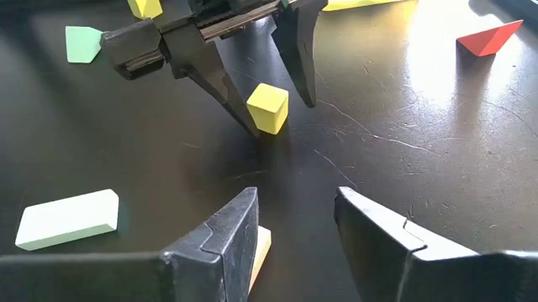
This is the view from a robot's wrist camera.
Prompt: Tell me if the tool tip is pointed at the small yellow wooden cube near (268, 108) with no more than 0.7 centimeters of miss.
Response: no

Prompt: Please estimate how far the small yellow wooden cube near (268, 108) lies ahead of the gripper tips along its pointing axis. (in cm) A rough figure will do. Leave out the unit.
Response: 14

